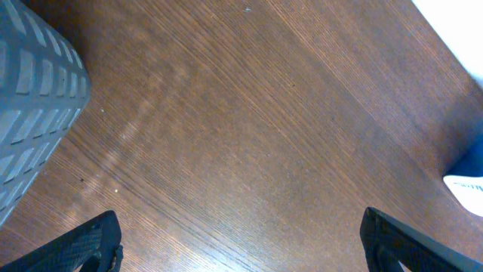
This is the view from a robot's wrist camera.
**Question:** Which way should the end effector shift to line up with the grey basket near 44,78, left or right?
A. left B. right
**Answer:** A

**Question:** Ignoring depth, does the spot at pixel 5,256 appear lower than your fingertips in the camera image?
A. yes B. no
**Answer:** A

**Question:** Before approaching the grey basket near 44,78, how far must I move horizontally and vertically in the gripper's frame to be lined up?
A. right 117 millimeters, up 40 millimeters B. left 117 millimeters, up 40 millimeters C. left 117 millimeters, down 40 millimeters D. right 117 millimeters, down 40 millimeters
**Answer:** B

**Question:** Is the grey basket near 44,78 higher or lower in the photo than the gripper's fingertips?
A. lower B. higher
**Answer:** B

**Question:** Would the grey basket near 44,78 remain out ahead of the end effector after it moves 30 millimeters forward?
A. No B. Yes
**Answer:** B

